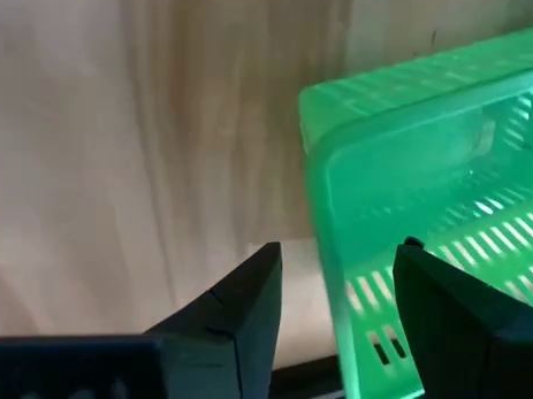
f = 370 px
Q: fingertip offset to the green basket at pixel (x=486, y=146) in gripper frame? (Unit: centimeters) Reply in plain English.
That's 7.0 cm right, 1.8 cm up and 6.5 cm forward.
